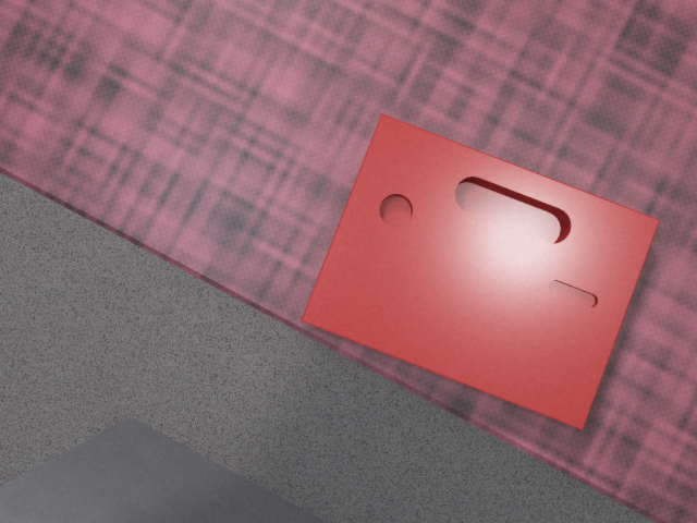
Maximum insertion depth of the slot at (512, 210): 1.3cm
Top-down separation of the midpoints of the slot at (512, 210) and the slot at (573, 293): 3.5cm
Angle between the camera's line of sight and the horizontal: 87 deg
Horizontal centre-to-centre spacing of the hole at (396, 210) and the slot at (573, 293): 6.6cm
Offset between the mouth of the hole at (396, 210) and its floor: 0.6cm
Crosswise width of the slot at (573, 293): 0.5cm
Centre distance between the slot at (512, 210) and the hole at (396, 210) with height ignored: 4.0cm
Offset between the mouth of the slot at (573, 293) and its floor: 0.3cm
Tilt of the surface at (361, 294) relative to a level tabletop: 0 deg
